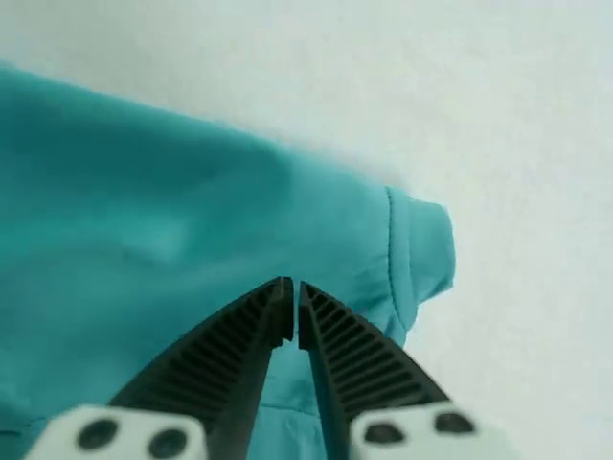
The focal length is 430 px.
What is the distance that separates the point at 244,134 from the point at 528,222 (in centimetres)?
13.9

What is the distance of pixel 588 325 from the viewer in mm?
210

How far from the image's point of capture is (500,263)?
0.673 ft

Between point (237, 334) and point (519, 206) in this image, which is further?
point (519, 206)

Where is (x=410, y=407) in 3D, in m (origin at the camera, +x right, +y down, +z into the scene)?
(0.018, 0.033, 0.081)

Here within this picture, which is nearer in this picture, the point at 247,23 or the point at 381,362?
the point at 381,362

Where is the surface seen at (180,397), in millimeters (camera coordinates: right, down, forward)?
(-26, 33, 85)

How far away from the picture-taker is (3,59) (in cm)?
17.9

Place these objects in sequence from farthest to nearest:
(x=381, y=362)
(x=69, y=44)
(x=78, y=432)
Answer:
(x=69, y=44) → (x=381, y=362) → (x=78, y=432)

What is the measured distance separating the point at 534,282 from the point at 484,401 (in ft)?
0.20

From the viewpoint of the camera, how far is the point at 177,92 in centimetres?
18.8

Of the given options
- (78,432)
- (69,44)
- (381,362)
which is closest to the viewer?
(78,432)

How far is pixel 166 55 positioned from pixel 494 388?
213mm

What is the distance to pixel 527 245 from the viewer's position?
0.21 meters

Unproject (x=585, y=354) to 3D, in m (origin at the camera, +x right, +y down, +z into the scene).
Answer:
(0.131, 0.060, 0.210)

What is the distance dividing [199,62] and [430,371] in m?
0.17

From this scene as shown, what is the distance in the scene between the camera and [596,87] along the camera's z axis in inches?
8.29

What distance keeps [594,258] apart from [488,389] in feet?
0.27

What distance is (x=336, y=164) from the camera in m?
0.20

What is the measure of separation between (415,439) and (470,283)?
143 millimetres

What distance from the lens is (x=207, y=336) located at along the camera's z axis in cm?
10.2

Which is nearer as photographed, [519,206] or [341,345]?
[341,345]

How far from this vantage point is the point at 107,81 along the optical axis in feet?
0.61
